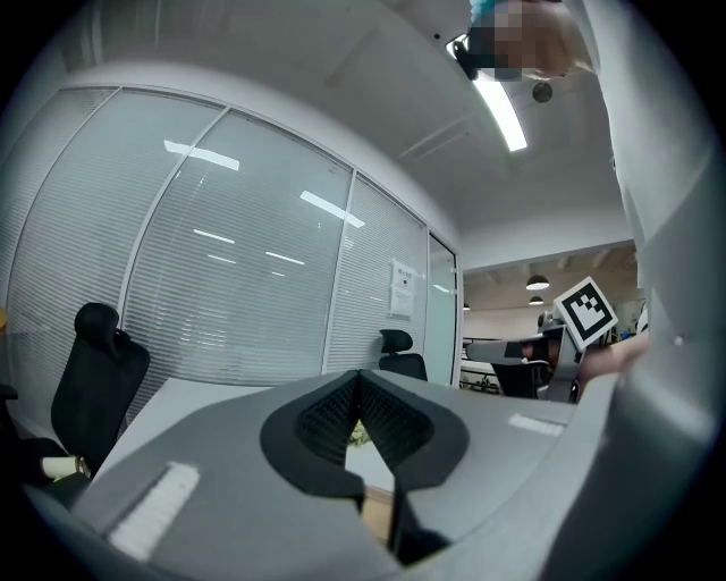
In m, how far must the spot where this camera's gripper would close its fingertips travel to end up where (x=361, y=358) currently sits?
1.132

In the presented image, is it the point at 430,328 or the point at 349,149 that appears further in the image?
the point at 430,328

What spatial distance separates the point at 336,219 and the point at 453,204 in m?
2.719

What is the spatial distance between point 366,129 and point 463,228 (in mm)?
2271

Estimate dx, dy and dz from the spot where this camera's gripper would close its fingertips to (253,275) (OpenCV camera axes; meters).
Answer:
(-0.552, -0.124, 0.678)

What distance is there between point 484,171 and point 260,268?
11.010ft

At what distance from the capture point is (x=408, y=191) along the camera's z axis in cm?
183.5

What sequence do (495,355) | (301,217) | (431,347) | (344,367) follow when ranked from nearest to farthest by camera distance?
(495,355) < (301,217) < (344,367) < (431,347)

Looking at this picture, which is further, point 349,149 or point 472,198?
point 472,198

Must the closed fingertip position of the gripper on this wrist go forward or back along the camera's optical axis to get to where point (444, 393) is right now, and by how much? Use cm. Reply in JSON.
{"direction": "back", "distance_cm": 3.7}

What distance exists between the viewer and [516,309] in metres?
4.535

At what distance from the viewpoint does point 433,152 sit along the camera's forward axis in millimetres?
2017

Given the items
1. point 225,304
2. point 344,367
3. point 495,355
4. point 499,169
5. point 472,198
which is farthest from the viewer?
point 472,198

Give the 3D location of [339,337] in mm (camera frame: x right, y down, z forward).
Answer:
(-133, 311, 1066)

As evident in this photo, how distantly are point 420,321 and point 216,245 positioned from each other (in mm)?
1716

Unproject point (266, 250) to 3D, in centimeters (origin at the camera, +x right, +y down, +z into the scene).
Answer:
(-50.6, -20.9, 83.8)

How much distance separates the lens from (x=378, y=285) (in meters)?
1.330

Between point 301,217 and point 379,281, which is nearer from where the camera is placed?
point 301,217

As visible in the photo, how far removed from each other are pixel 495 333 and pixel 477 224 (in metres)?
4.303

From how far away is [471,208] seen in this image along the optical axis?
8.734ft

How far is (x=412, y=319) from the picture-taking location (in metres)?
1.569

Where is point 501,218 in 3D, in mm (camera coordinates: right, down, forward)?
(2350, -1177, 2250)

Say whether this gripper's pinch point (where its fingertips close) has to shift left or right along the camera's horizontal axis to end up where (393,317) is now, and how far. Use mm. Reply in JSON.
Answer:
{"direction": "right", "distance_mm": 263}

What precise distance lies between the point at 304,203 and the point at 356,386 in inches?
45.05

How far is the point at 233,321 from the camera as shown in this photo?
2.316 ft

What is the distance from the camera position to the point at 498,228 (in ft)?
7.466

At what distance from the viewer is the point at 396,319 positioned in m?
1.427
